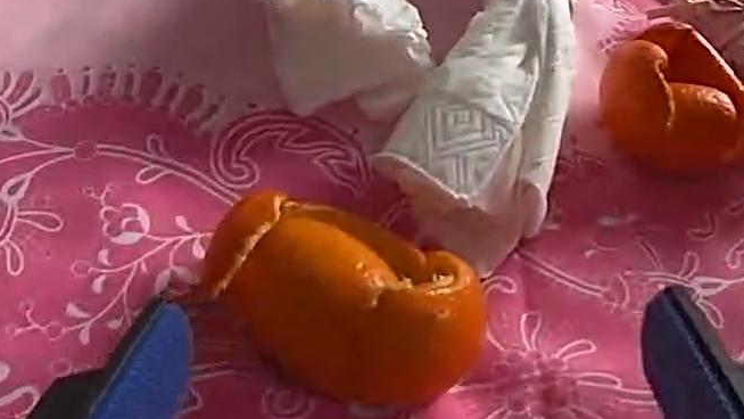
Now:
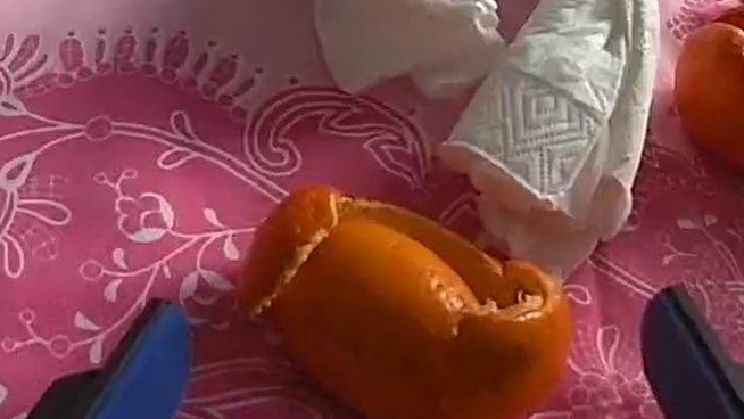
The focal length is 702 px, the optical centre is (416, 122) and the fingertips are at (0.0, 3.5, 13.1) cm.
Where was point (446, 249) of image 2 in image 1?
[377, 243]
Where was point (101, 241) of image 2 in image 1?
[89, 244]
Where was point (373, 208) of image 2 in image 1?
[315, 210]
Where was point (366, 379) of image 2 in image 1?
[307, 349]
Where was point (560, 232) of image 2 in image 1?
[480, 228]
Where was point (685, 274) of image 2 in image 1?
[605, 266]
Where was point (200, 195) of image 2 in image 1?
[173, 205]
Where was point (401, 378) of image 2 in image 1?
[335, 347]
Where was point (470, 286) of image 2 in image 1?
[394, 270]
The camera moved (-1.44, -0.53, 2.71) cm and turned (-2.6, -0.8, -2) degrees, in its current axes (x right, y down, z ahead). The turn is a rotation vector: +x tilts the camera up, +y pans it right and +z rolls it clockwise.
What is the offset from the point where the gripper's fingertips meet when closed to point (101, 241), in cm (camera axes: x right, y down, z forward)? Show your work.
In image 1: (89, 244)
Lens distortion: noticeable, but triangulation still works here
With the camera's turn undone = (89, 244) rotated by (2.6, 0.8, 2) degrees = (99, 200)
Disparity in y = 200 - 241 = -41 px
Pixels from centre = 200 - 122 = 78 px
Depth = (focal length · move down - pixels from centre · move ahead) / disparity = (702 · (-0.53) - 78 · 2.71) / (-41) = (-372.06 - 211.38) / (-41) = -583.44 / (-41) = 14.2 cm
Right of the camera ≈ -6.9 cm
Down from the camera ≈ 2.6 cm
Offset = (right, down, depth) - fingertips = (-6.9, 2.6, 14.2) - (0.0, 3.5, 13.1) = (-6.9, -0.9, 1.1) cm
Between the fingers? no
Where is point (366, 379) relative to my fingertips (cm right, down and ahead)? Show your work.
In image 1: (307, 349)
Lens distortion: small
With the camera's turn undone = (307, 349) rotated by (2.6, 0.8, 2) degrees = (311, 310)
Disparity in y = 310 - 379 = -69 px
Pixels from centre = 310 - 122 = 188 px
Depth = (focal length · move down - pixels from centre · move ahead) / disparity = (702 · (-0.53) - 188 · 2.71) / (-69) = (-372.06 - 509.48) / (-69) = -881.54 / (-69) = 12.8 cm
Right of the camera ≈ -0.9 cm
Down from the camera ≈ 4.9 cm
Offset = (right, down, depth) - fingertips = (-0.9, 4.9, 12.8) - (0.0, 3.5, 13.1) = (-0.9, 1.4, -0.3) cm
Between the fingers? maybe
